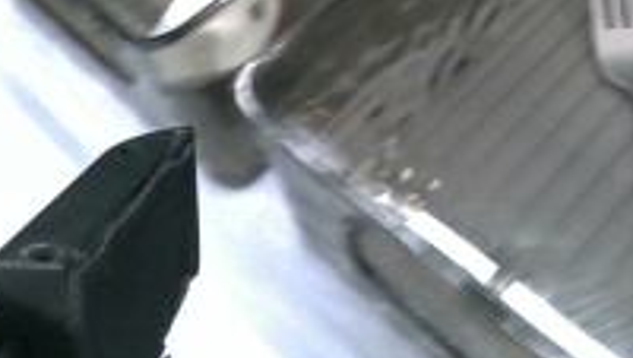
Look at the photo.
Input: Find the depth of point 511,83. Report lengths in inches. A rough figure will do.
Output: Maybe 9 inches.
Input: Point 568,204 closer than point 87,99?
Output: Yes
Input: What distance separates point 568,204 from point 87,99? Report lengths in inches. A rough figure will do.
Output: That's roughly 7 inches.
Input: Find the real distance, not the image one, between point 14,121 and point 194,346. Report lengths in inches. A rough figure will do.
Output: Best guess: 5 inches.
